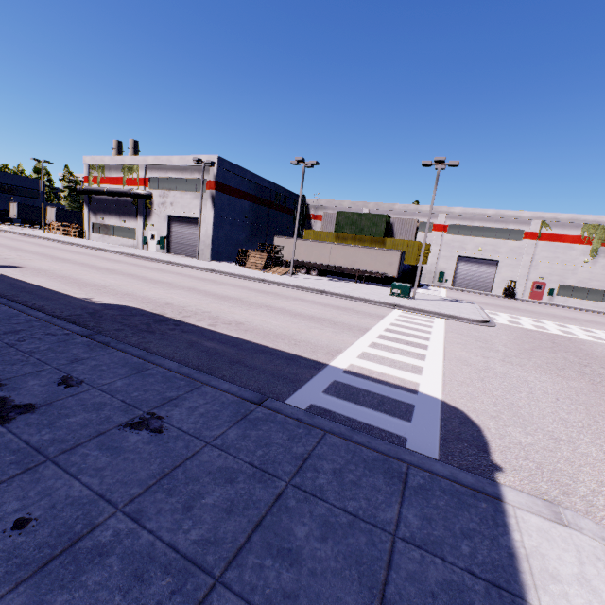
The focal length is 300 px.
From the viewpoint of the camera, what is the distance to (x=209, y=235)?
33000 mm

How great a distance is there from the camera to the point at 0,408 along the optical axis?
4.29 m

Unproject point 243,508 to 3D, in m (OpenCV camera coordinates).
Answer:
(-0.63, 2.19, 3.21)

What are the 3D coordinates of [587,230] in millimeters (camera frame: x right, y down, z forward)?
(34272, -8696, 36375)

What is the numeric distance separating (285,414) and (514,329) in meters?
17.6

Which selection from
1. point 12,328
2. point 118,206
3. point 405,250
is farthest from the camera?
point 118,206

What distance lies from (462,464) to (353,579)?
9.93 ft

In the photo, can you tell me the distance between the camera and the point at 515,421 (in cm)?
649

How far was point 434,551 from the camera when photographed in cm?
301

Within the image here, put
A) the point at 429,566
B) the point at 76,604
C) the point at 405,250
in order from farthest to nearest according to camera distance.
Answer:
the point at 405,250, the point at 429,566, the point at 76,604

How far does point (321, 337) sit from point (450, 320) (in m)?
10.3

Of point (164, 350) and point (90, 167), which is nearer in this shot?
point (164, 350)

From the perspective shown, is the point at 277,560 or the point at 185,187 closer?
the point at 277,560

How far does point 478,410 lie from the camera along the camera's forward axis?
6746 mm

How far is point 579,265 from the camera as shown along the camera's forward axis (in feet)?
122

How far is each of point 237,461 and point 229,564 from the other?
1272 mm

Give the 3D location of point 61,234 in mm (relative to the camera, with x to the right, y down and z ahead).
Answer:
(-34074, -9573, 42844)

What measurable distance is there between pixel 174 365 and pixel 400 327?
10.5m

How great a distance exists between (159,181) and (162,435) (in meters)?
38.5

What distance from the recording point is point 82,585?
92.5 inches

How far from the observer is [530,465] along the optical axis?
16.5ft

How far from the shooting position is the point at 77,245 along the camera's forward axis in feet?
109

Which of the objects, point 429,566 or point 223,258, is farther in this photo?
point 223,258
